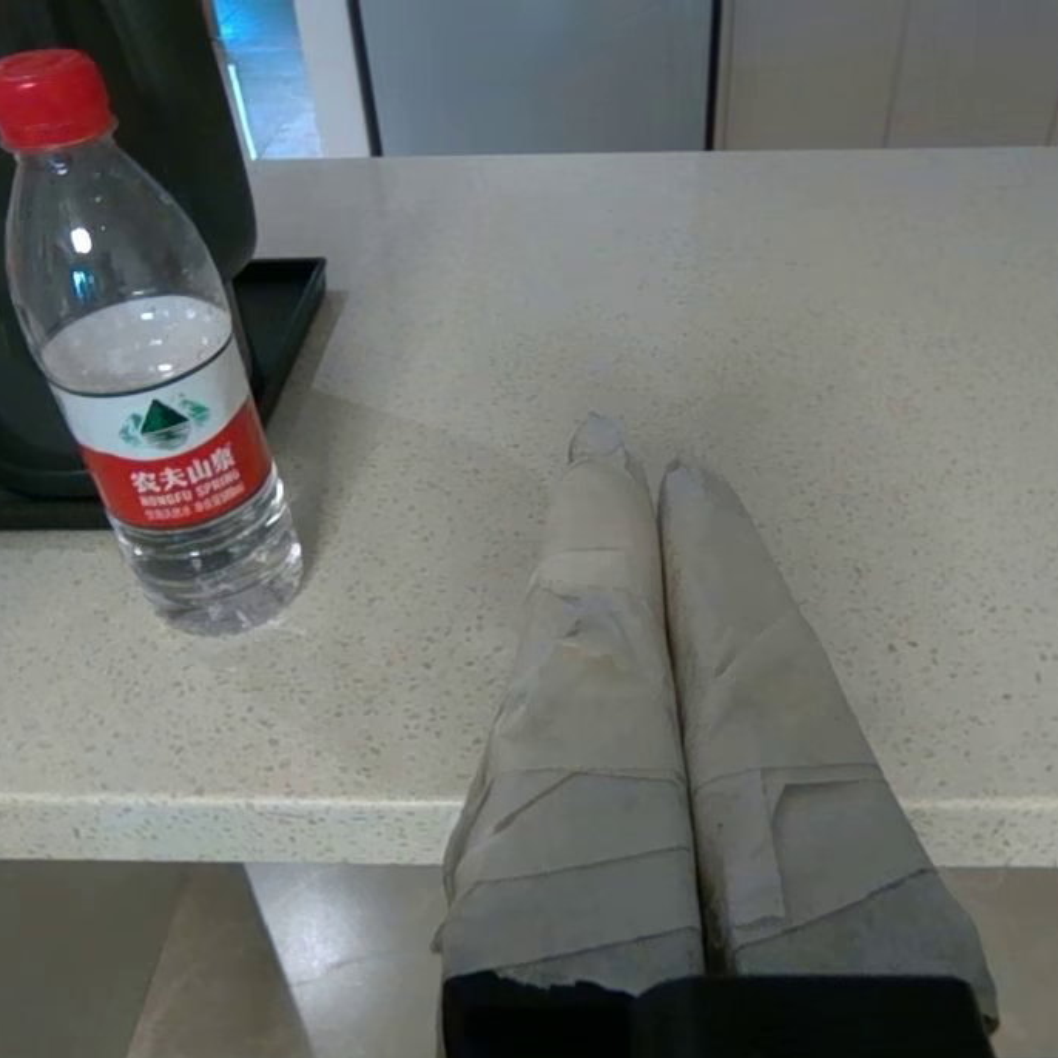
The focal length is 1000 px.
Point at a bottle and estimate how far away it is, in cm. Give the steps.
Location: (113, 279)
Edges: (47, 379), (226, 297)
Apparent size = sqrt((226 - 47)^2 + (379 - 297)^2) = 197 px
Physical size ≈ 6.1 cm
Depth = focal length * physical size / apparent size = 1000 * 6.1 / 197 = 31.0 cm
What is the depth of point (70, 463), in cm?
44.1
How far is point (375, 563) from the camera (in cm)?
41.4
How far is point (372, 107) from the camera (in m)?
1.799
